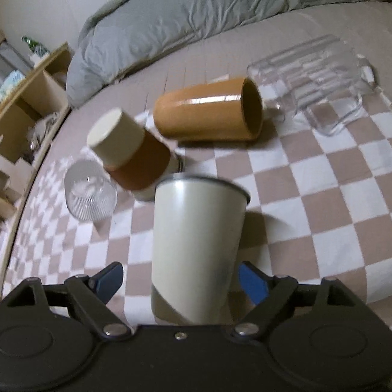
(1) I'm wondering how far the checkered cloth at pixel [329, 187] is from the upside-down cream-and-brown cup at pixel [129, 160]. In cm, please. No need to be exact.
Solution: ~20 cm.
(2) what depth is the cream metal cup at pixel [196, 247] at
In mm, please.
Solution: ~126 mm.
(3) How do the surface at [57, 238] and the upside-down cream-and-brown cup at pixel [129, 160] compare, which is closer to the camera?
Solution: The upside-down cream-and-brown cup at pixel [129, 160].
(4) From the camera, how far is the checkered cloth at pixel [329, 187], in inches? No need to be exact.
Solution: ~7 in.
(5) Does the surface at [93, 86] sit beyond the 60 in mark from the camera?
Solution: No.
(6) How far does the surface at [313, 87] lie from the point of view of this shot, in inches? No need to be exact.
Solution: ~8 in.
